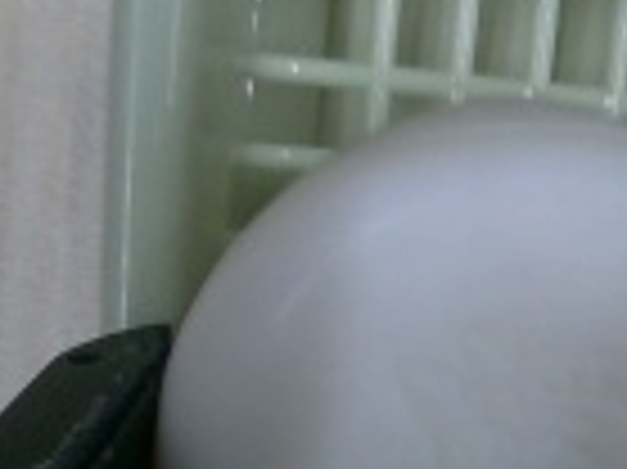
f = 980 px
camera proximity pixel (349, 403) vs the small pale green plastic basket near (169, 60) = pixel (349, 403)
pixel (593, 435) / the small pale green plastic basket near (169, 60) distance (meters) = 0.056
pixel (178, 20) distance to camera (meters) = 0.099
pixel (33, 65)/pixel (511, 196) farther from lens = pixel (33, 65)
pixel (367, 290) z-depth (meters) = 0.072
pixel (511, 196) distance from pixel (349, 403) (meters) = 0.020
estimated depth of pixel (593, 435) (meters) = 0.070
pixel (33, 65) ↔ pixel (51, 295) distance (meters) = 0.030
